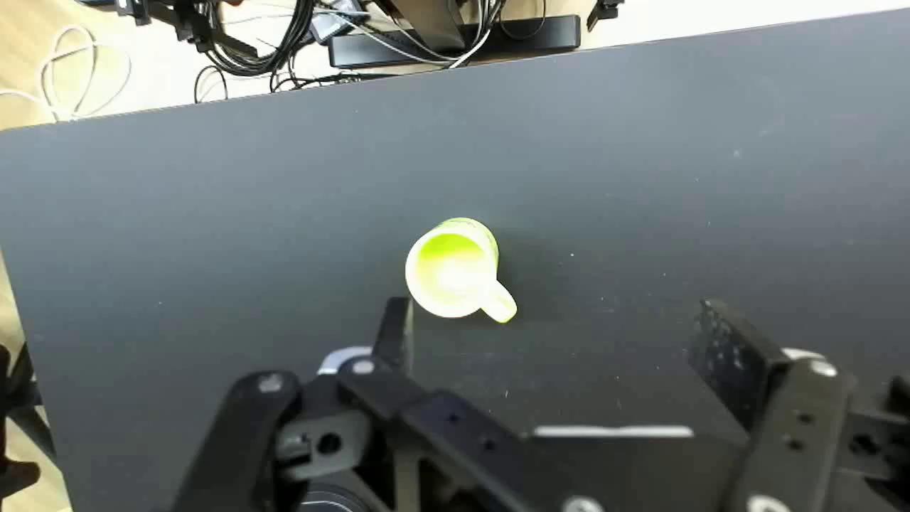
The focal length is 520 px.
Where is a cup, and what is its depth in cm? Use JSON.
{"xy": [456, 289], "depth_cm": 58.3}
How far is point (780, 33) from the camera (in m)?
0.510
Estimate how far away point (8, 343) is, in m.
1.739
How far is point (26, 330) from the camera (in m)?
0.660
